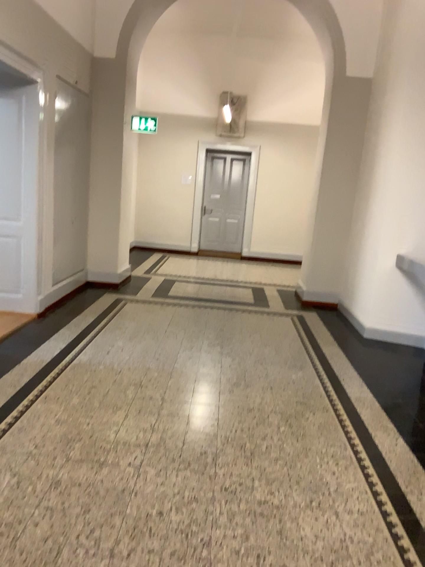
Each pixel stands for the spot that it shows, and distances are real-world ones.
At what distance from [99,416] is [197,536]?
1179mm

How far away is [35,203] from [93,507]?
3322mm

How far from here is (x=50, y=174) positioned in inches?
191

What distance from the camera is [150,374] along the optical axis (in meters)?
3.76

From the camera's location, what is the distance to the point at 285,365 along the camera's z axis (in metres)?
4.21

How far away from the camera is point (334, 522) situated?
2.23 metres

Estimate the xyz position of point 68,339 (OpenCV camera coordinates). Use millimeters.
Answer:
(-1337, 526, 4371)

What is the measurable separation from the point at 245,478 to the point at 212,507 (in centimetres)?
31

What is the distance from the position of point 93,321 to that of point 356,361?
267cm

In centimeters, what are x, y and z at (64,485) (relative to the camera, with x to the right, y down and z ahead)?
(-73, 100, 233)

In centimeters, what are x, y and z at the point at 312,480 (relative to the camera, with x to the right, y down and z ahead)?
(53, 107, 255)

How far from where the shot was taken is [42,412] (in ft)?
9.88

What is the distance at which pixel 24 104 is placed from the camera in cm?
459

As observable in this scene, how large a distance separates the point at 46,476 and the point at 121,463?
0.38 metres

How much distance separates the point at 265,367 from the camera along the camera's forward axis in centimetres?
411

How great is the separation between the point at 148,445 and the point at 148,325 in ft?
7.55

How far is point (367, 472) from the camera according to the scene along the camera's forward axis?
8.74 feet

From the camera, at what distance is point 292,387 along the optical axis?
3748 millimetres

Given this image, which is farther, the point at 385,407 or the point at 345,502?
the point at 385,407
